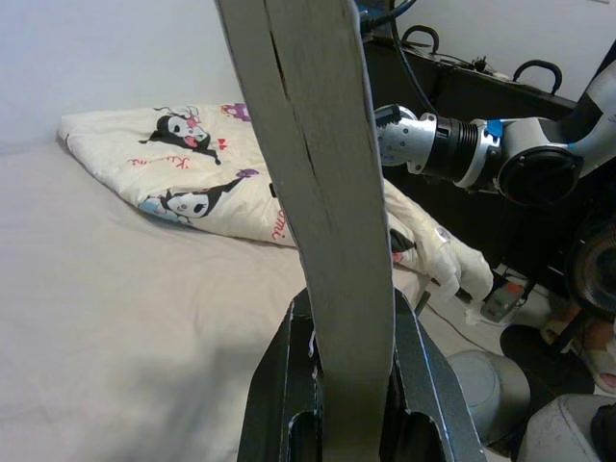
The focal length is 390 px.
Input: What's the camera's distance to the page block seen at (319, 192)?
Output: 6 cm
Input: What's the distance to pixel (8, 168) from the camera position?
Output: 85 cm
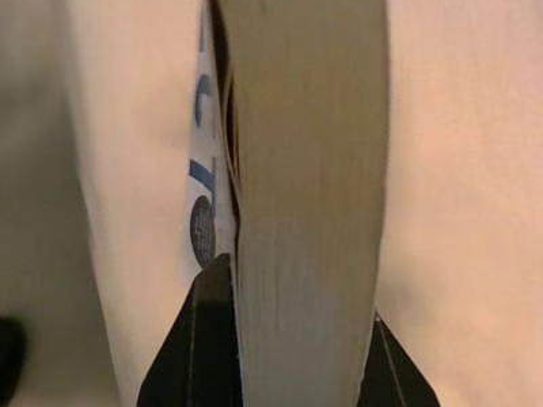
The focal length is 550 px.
Input: What's the camera's distance to pixel (508, 309)?
Output: 22 cm
Input: What's the distance to the book seen at (307, 158) from the camera position?
Output: 6 cm
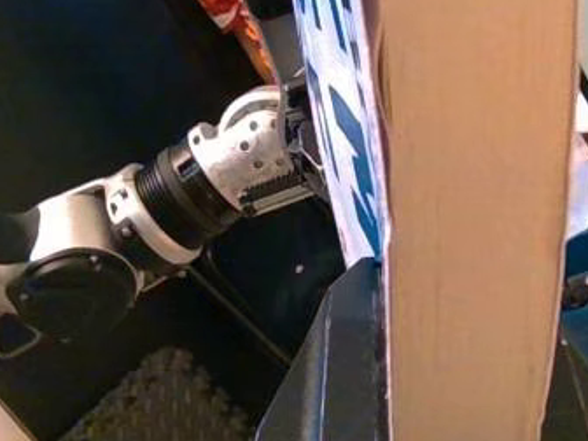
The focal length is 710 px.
Input: What's the camera's distance to pixel (21, 238)?
Output: 38 cm
Input: What's the distance to pixel (452, 280) from the camera position?
Output: 6 cm
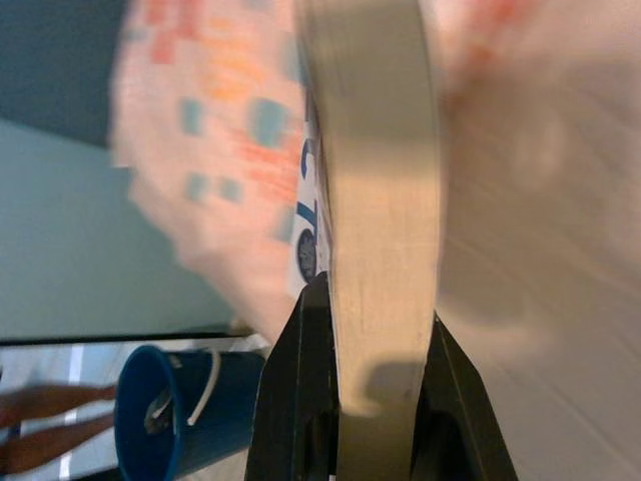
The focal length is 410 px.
Input: What's the camera's distance to the packet seen at (376, 201)?
Output: 6 cm
Input: What's the distance to pixel (339, 310) from the camera position?
Output: 6 cm
